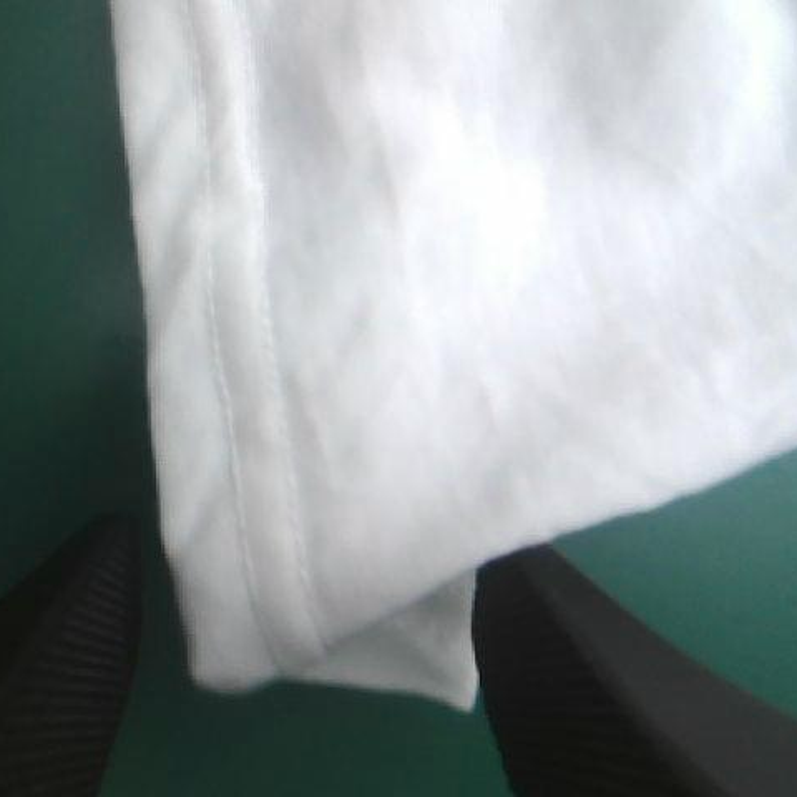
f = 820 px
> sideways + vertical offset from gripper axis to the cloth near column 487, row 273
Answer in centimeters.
2.7 to the right, then 4.1 up
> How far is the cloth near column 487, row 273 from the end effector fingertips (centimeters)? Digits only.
5.3
